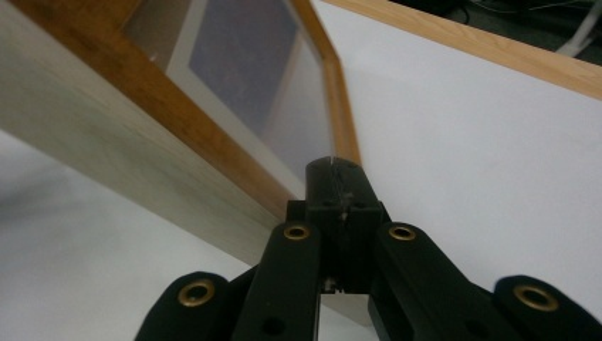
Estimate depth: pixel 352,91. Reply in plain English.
Depth: 11.9in.

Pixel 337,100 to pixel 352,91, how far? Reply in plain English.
Somewhere around 1.7in.

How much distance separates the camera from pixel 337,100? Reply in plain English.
10.5in, roughly.

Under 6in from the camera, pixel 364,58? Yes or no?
no

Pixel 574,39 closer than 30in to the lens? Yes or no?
no

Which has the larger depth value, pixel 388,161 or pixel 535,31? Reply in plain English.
Pixel 535,31 is farther.

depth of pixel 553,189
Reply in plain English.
I'd say 8.5in.

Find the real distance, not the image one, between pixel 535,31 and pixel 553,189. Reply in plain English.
Approximately 62.0in.

